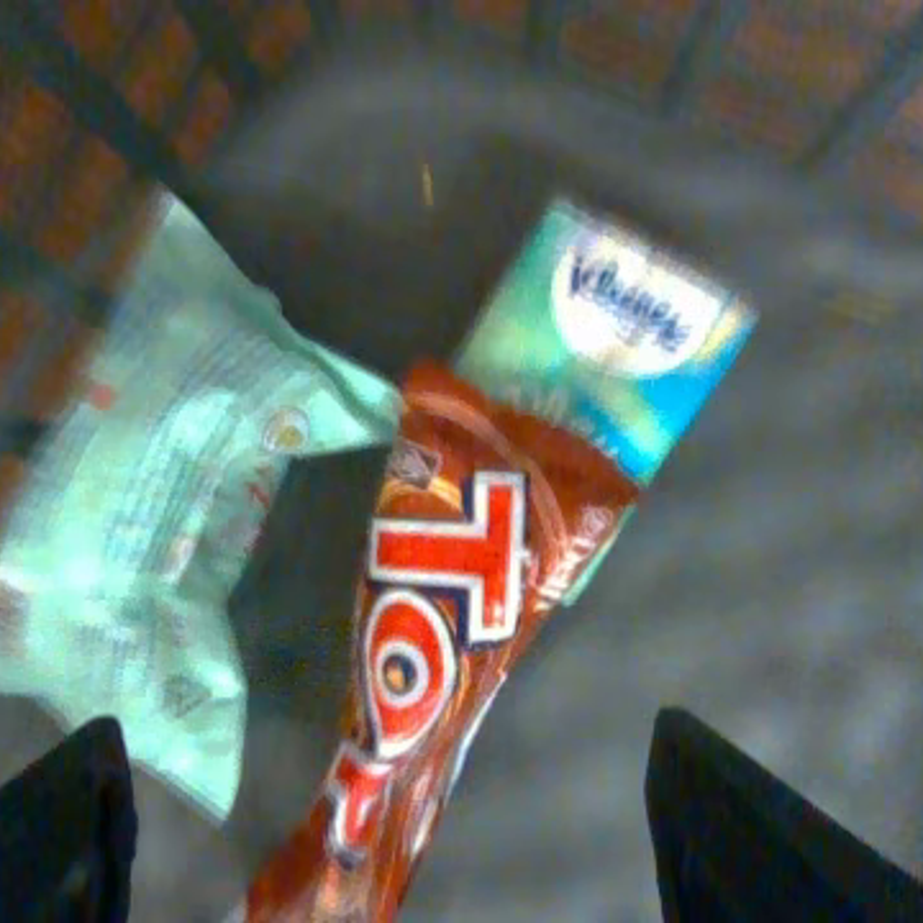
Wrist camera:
Q1. Robot, how far forward along the approach axis is the packet near [88, 626] from your fingertips in centimeters? Just the number.
A1. 7.2

Q2. How far to the left or right of where the gripper is pointing is the packet near [88, 626] in centimeters?
A2. left by 6.4

